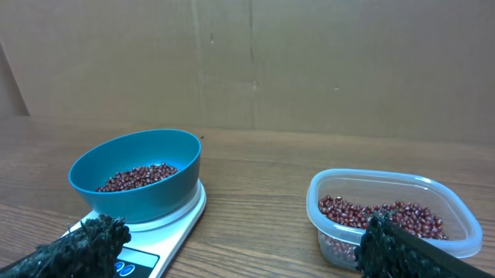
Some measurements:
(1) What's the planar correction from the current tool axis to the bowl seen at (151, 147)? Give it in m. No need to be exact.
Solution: Left 0.16 metres, down 0.11 metres
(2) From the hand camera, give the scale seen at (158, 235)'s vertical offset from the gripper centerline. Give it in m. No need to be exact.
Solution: Down 0.17 metres
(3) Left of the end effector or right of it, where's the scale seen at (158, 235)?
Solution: Left
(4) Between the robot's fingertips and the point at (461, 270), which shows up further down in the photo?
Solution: The point at (461, 270)
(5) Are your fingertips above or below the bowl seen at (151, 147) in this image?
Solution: Below
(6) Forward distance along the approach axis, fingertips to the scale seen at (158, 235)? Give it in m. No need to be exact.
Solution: Approx. 0.16 metres
